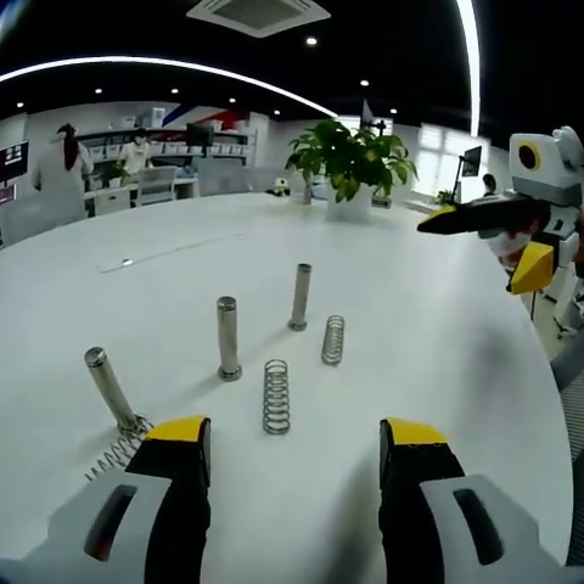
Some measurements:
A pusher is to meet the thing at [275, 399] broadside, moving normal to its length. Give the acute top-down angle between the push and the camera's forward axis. 86 degrees
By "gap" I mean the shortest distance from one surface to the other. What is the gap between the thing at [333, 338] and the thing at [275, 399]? 3 cm
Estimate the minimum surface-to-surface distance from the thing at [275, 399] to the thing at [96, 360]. 7 cm
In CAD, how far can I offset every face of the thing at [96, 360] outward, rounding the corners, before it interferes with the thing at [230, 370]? 7 cm
